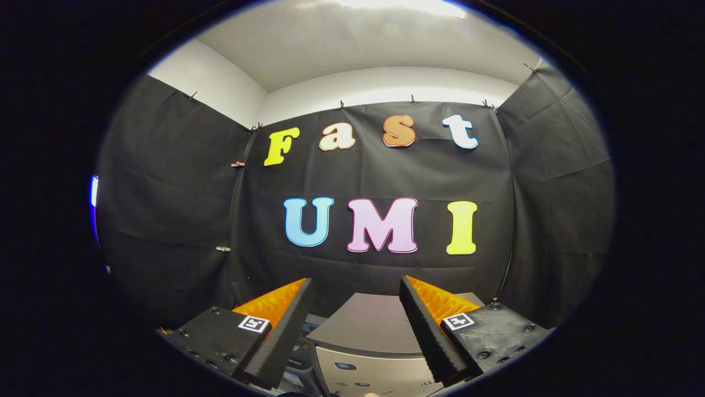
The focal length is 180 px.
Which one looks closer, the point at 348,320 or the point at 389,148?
the point at 348,320

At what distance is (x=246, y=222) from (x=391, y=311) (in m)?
1.150

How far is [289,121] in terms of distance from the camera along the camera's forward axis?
1258 mm

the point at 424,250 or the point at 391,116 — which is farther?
the point at 391,116

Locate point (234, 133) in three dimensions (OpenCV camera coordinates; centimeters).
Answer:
(-104.5, -71.1, 115.9)

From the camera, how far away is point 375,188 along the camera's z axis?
0.936 m

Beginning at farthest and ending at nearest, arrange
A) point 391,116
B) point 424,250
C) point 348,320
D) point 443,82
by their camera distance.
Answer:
point 443,82, point 391,116, point 424,250, point 348,320

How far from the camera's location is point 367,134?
1024 mm

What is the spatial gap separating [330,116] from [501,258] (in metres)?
1.488

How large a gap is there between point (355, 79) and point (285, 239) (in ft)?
6.998

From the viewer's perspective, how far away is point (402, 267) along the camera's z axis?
80.5 centimetres

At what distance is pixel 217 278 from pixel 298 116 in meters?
1.557

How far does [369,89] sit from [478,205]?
1.721 metres

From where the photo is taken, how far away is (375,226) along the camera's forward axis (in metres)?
0.890

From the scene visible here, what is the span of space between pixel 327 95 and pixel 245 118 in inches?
45.67

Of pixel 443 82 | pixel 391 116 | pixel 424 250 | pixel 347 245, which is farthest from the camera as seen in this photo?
pixel 443 82

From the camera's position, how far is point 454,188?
0.818m

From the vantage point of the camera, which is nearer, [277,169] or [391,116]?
[391,116]

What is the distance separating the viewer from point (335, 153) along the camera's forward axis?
1053 millimetres

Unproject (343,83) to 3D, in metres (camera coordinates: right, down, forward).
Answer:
(-0.162, -1.701, 1.706)

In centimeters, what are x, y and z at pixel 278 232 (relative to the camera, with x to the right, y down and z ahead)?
(-48.5, 18.7, 102.5)

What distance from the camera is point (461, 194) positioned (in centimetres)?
79.9

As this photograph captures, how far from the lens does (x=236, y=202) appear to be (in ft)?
3.698
